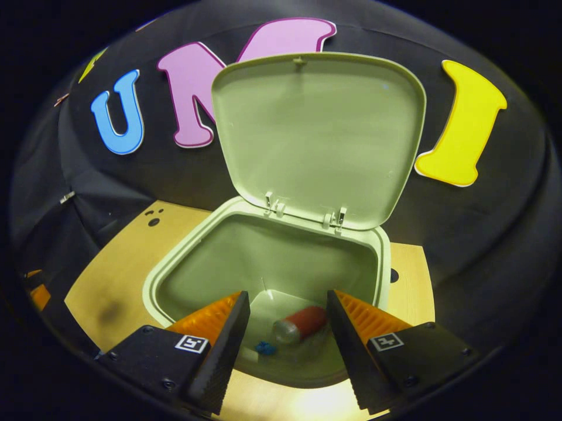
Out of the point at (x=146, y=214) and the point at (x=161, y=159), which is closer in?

The point at (x=161, y=159).

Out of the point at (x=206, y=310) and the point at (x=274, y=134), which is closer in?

The point at (x=206, y=310).

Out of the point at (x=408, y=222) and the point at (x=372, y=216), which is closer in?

The point at (x=372, y=216).

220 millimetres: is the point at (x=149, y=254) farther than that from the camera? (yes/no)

Yes.

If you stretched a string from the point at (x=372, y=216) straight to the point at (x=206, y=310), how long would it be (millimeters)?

About 174 millimetres.

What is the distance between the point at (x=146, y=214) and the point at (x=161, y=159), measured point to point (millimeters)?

About 384 millimetres.

